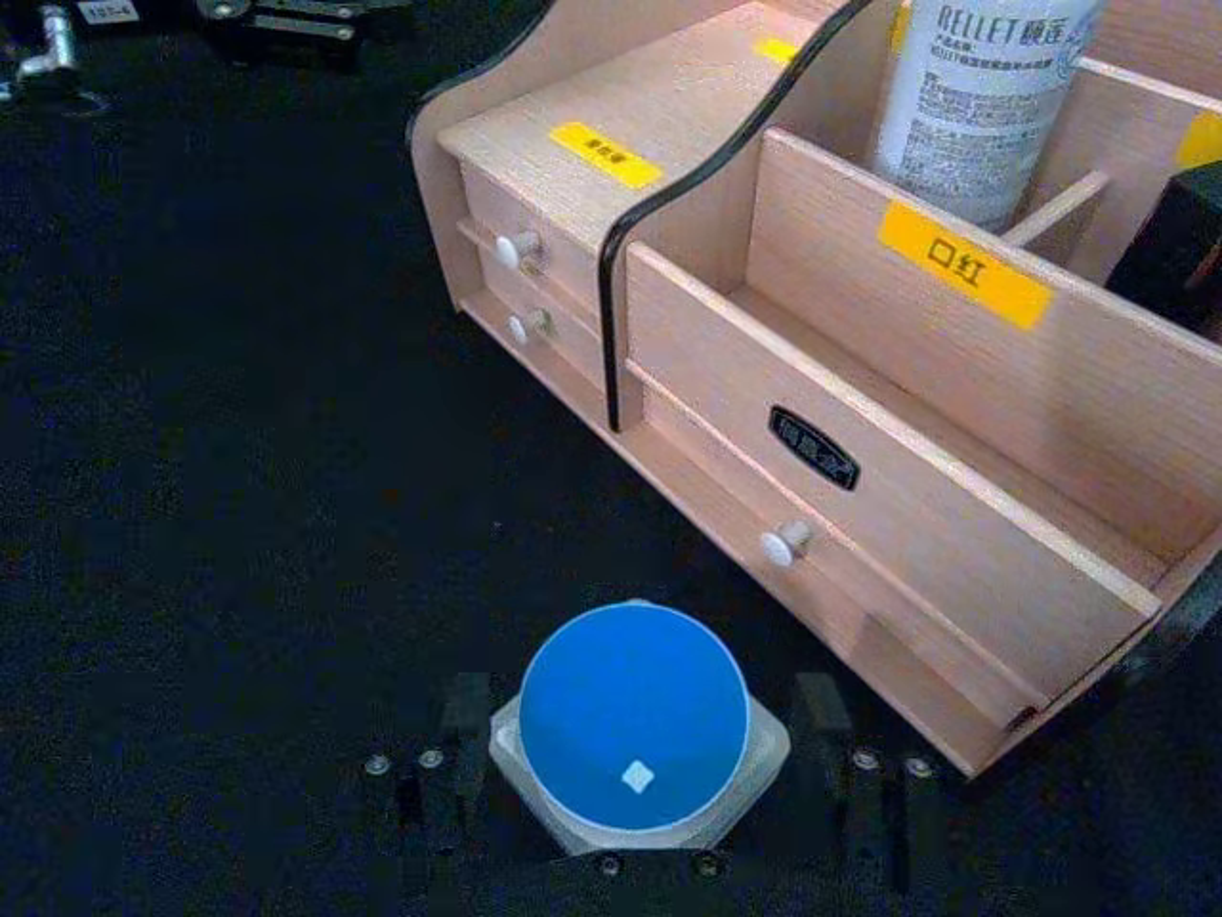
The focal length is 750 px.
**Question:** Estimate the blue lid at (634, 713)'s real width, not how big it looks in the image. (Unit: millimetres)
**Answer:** 52mm

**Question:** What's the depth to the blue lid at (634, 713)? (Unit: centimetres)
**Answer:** 17.2cm

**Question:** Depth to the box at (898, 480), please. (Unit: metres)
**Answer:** 0.181m

